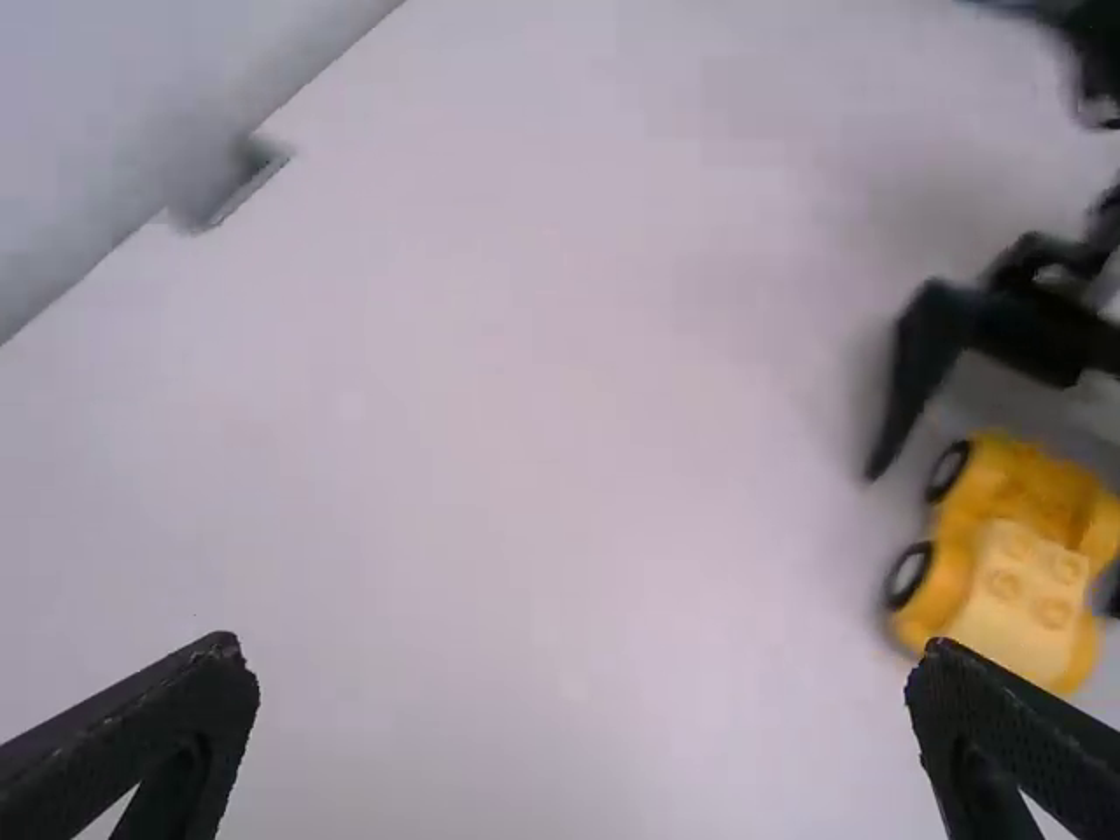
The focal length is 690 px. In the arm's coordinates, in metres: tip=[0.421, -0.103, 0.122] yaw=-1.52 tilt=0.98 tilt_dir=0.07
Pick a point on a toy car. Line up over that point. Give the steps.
Toy car: at (1024, 529)
Spot straight below the gripper: (593, 757)
Gap right in the image ~ 0.148 m
Gap up in the image ~ 0.066 m
Image right, in the arm's axes = (cos(yaw), sin(yaw)) = (cos(-1.52), sin(-1.52)) = (0.051, -0.999)
Image up, in the arm's axes = (-sin(yaw), cos(yaw)) = (0.999, 0.051)
Move = gap right * image right + gap up * image up = 0.148 * (0.051, -0.999) + 0.066 * (0.999, 0.051) = (0.073, -0.144) m
Target = tip + move = (0.421, -0.103) + (0.073, -0.144) = (0.494, -0.247) m
Distance to move = sqrt(0.073**2 + (-0.144)**2) = 0.161 m
Lined up to begin with (within 0.02 m)? 0.161 >= 0.02, so no
